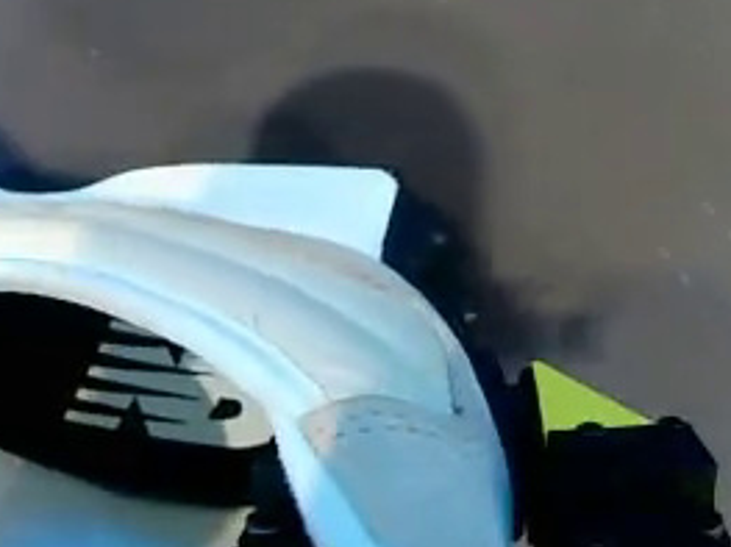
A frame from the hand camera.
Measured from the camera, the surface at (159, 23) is 0.17 m away.
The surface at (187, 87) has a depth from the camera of 0.17 m.
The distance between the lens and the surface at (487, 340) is 0.19 m.
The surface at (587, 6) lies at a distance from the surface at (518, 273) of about 0.09 m.
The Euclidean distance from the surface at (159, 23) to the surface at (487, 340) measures 0.15 m.
